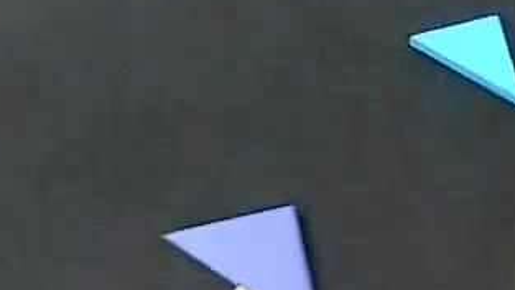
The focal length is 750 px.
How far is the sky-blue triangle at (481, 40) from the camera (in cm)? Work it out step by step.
Actual span ≈ 2.5 cm
Opposite edges: (464, 72), (496, 15)
Apparent span = √((496 - 464)² + (72 - 15)²) = 65 px
Depth = focal length × actual span / apparent span = 750 × 2.5 / 65 = 28.8 cm
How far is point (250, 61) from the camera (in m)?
0.283
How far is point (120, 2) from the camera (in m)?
0.287
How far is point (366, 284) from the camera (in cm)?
27.0
